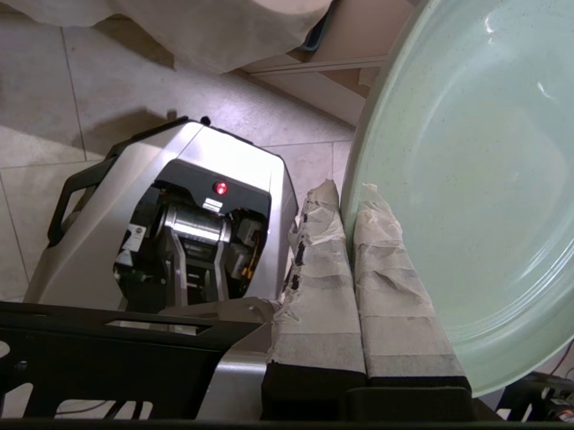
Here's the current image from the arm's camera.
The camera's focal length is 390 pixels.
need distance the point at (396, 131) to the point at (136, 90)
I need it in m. Looks like 1.00 m.
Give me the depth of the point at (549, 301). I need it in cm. Depth: 18 cm.
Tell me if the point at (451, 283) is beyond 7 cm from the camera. yes
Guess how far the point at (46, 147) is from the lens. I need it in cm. It's roughly 97 cm from the lens.
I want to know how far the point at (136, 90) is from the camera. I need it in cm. I'd estimate 101 cm.
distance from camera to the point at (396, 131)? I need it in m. About 0.14 m from the camera.
